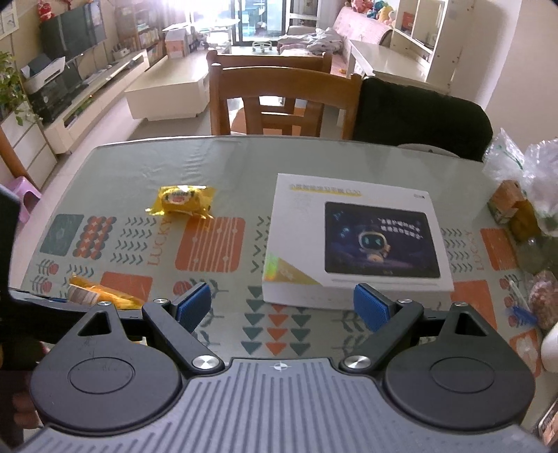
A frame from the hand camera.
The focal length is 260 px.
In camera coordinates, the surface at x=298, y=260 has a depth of 30 centimetres.
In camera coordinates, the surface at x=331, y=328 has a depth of 32 centimetres.
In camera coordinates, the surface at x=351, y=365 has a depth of 6 centimetres.
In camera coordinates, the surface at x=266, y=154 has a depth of 52 centimetres.
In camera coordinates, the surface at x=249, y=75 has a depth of 60 centimetres.
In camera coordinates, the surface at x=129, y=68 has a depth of 234 centimetres.
